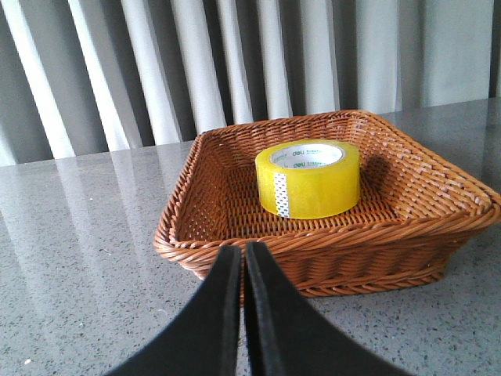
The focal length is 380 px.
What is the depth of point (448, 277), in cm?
29.7
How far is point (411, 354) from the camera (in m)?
0.238
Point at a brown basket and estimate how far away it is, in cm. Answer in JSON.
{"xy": [421, 207], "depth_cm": 34.2}
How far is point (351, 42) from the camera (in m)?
0.751
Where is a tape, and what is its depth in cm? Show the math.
Location: (308, 178)
Edge pixels: (257, 180), (358, 177)
Size in pixels = sqrt((358 - 257)^2 + (180 - 177)^2) = 101 px
Real size: about 10.5 cm
Distance = focal length * real size / size in pixels = 380 * 10.5 / 101 = 39.5 cm
